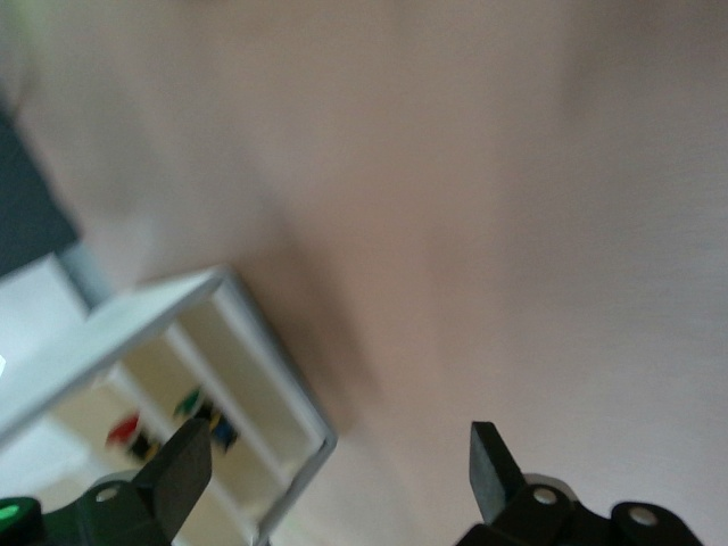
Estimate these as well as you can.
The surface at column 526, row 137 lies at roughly 22.8 cm from the camera.
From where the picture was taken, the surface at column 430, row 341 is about 36.5 cm away.
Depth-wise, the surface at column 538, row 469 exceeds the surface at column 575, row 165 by 15.3 cm.
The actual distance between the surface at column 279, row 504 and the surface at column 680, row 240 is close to 50.1 cm.
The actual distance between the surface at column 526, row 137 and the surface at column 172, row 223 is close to 42.7 cm.
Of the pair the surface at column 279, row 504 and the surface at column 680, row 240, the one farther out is the surface at column 279, row 504.
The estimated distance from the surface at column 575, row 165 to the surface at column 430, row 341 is 18.8 cm.
